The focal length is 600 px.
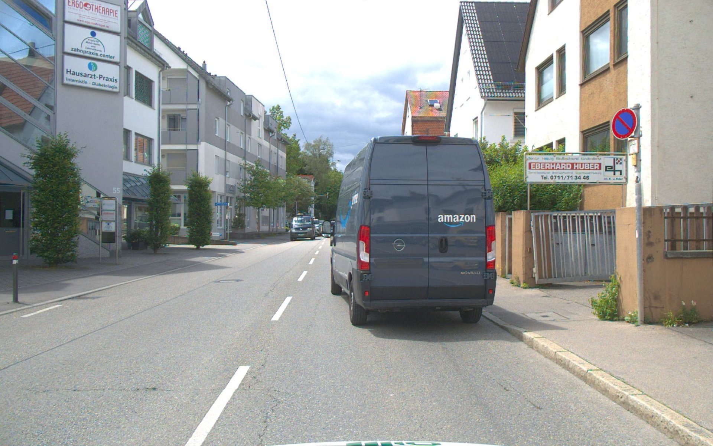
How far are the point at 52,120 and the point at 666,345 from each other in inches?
830

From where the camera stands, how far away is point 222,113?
160ft

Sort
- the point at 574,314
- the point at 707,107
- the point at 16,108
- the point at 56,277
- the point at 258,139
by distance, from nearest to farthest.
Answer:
the point at 574,314, the point at 707,107, the point at 56,277, the point at 16,108, the point at 258,139

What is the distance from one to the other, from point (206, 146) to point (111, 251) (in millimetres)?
23134

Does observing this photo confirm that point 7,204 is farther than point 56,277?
Yes

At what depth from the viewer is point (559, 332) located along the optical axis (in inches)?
310

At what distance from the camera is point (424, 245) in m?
8.21

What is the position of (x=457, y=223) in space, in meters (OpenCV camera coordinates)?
(1.32, 0.06, 8.29)

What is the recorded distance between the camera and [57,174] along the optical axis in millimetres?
18400

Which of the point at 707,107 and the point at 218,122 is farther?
the point at 218,122

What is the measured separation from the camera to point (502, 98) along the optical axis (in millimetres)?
29355

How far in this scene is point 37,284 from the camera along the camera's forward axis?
14.5 metres

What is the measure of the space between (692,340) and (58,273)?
16221mm

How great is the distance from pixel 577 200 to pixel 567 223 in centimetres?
132

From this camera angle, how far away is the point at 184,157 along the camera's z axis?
46.2 m

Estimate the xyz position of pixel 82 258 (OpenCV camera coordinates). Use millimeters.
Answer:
(-10218, 1361, 21905)

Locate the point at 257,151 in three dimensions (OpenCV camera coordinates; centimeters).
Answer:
(-1071, -661, 6124)

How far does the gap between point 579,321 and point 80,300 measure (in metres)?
9.61

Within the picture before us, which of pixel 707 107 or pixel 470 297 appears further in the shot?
pixel 707 107

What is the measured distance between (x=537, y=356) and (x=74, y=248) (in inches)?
646

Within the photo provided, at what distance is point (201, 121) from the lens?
147ft

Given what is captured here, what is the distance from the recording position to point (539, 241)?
1360 centimetres

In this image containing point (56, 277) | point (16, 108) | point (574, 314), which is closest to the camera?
point (574, 314)
